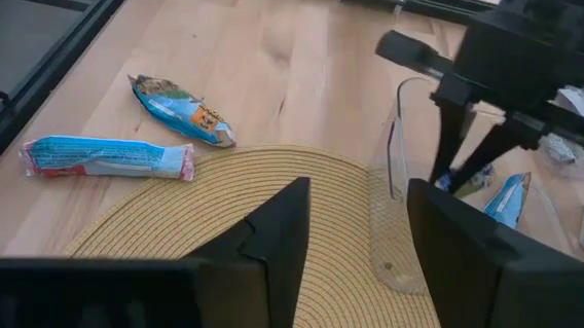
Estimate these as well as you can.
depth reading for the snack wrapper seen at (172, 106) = 332 mm.
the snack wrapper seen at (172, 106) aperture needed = 38 mm.
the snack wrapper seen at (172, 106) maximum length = 130 mm.
